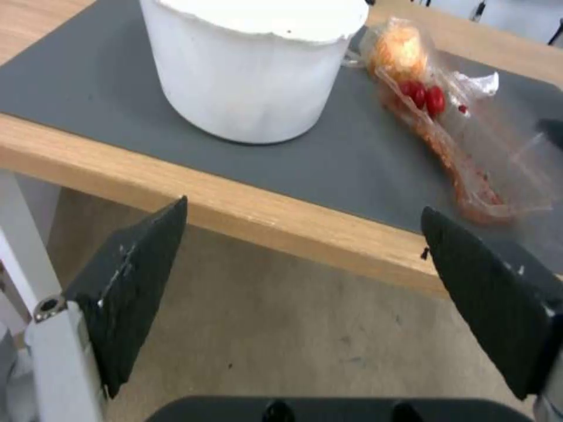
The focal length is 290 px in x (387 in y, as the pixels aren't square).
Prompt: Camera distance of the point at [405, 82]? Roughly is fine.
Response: Approx. 0.37 m

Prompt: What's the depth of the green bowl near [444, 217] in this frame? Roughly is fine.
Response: No green bowl in view

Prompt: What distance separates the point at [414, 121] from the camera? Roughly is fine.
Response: Approx. 0.33 m

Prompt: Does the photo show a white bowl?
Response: Yes

